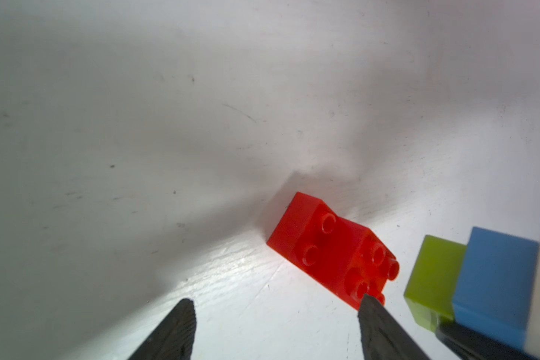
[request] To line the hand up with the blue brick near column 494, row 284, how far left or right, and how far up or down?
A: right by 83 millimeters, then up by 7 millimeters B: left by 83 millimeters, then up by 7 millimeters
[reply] A
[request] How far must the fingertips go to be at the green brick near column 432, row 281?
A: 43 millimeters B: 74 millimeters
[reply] B
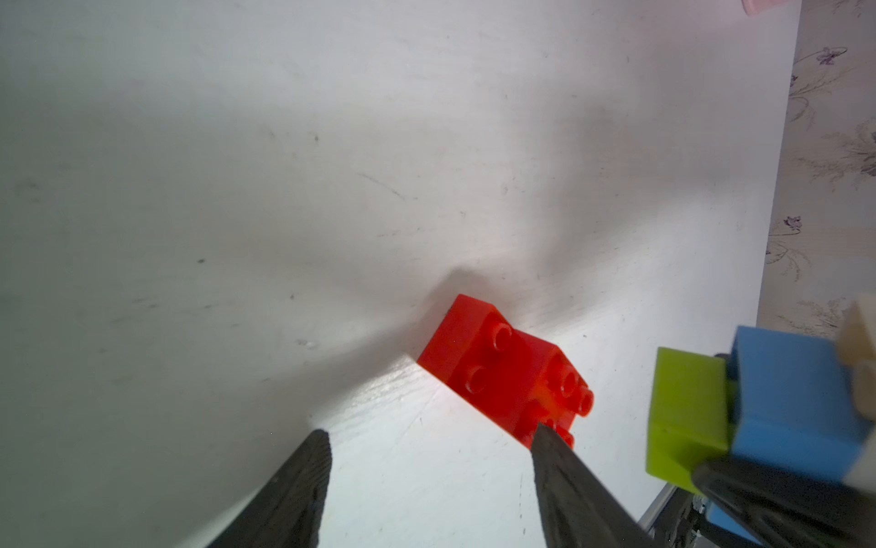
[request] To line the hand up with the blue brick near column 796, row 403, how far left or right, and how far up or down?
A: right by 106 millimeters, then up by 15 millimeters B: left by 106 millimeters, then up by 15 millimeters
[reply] A
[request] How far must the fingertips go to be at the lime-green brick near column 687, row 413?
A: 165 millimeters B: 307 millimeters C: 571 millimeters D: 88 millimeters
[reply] D
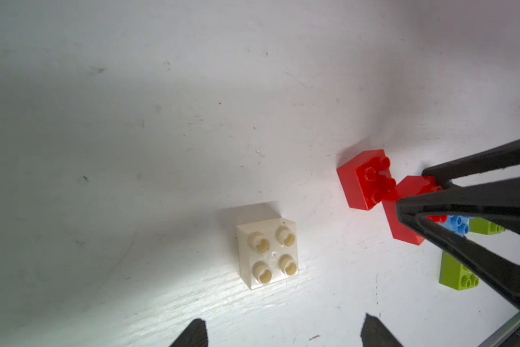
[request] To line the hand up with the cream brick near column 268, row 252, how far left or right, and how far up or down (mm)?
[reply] left by 11 millimeters, then up by 2 millimeters
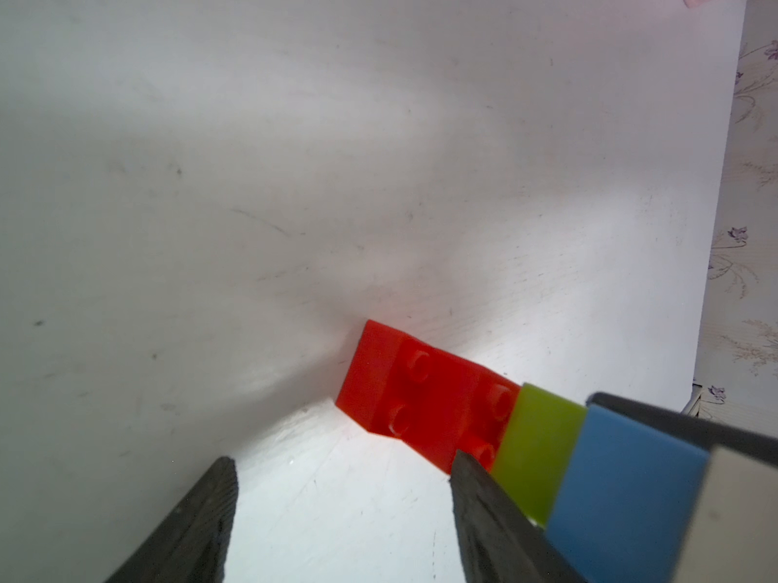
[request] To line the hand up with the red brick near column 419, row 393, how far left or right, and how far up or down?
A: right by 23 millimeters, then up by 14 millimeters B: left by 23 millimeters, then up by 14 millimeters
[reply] A
